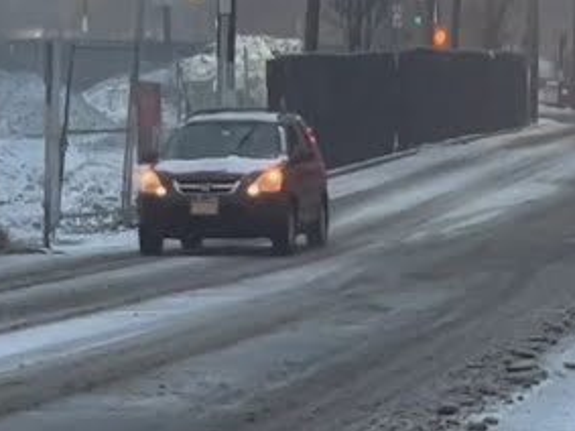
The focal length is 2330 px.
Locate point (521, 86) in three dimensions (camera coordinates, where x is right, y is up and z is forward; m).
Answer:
(6.51, 3.60, 64.83)

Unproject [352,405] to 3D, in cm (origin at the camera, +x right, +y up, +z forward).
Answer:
(40, -118, 1440)

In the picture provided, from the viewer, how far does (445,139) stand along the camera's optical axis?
179 feet

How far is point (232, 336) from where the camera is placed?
18.2 m

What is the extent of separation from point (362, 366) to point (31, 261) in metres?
9.89

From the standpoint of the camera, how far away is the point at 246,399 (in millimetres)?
14731

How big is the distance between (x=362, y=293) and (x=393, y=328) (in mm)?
3045

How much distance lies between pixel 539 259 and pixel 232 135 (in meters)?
4.02

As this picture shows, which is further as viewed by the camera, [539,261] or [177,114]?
[177,114]

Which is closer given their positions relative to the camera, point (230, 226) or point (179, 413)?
point (179, 413)

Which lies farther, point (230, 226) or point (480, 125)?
point (480, 125)

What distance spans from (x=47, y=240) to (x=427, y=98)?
2596 cm

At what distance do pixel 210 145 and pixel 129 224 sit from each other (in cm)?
424

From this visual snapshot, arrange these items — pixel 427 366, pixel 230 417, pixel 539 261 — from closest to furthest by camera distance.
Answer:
pixel 230 417 → pixel 427 366 → pixel 539 261

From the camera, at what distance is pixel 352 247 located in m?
28.3

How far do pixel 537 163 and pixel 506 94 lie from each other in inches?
642

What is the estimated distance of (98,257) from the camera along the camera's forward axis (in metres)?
26.5

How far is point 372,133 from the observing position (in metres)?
47.0

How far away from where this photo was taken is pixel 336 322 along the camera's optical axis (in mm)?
19430

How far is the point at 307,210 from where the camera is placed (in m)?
27.8

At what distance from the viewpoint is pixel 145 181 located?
2667cm

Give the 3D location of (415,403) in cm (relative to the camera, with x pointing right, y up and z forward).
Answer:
(80, -117, 1446)

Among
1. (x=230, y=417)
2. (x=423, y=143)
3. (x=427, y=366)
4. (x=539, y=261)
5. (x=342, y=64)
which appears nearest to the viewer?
(x=230, y=417)
